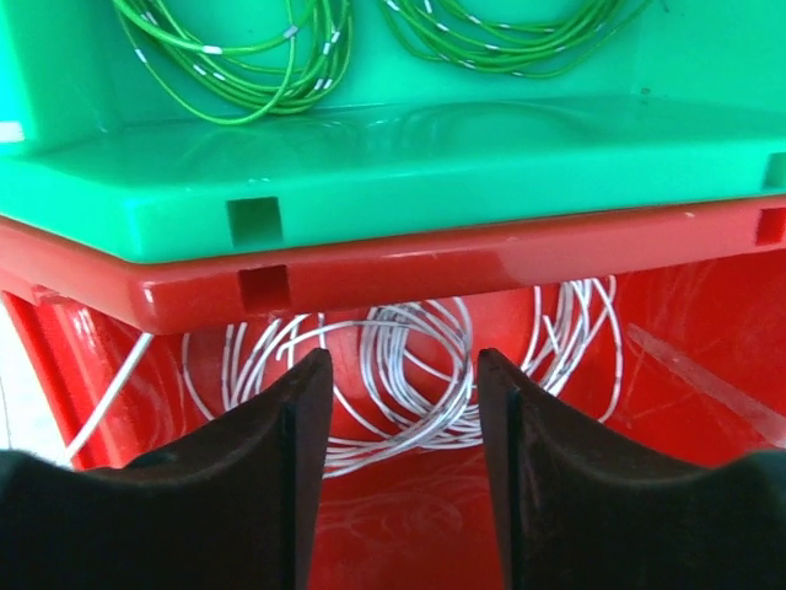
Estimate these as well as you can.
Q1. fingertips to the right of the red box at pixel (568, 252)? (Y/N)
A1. N

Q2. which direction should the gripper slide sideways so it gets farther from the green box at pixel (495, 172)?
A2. left

